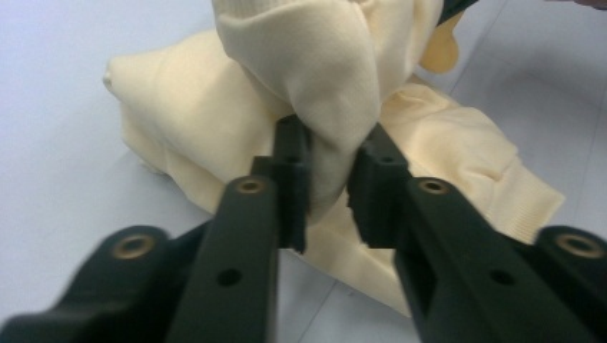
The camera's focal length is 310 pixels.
How far away does point <319, 129> sit from the point where this was shot?
9.4 centimetres
Could you estimate how much farther point <567, 182> is from the camera than point <444, 236>?
12.2 centimetres
Point <599, 127> — depth?
20.8 centimetres
I need to know which is nearer the camera, point <176, 20> or point <547, 279>.
Point <547, 279>
